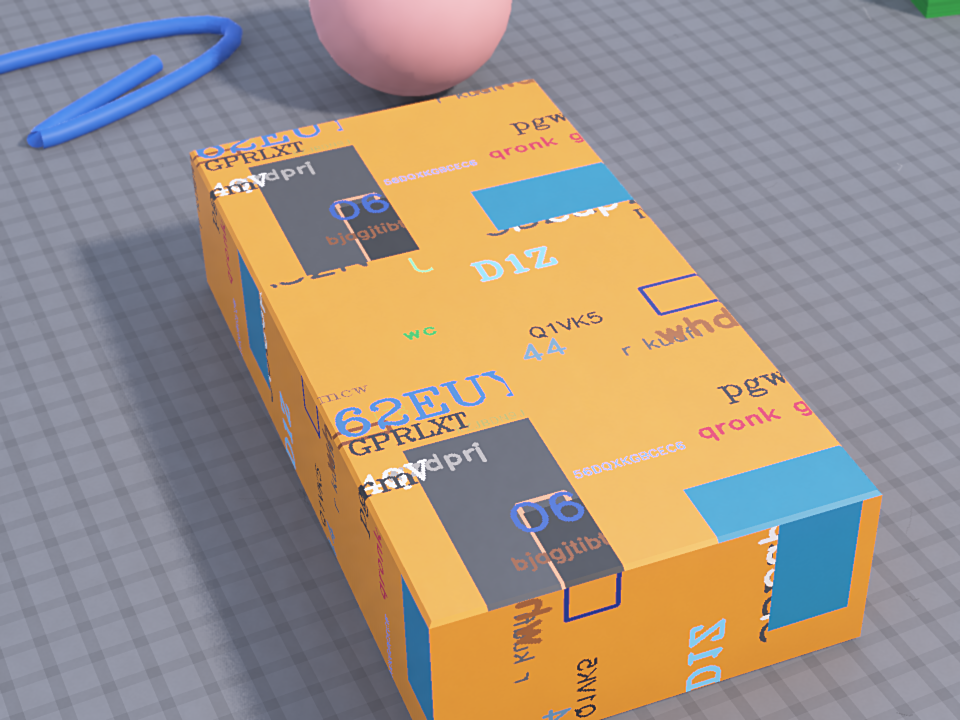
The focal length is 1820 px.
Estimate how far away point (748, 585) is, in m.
0.331
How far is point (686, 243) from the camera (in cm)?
46.0
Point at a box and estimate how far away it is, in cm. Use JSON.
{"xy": [526, 414], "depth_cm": 34.8}
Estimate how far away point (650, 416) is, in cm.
34.7
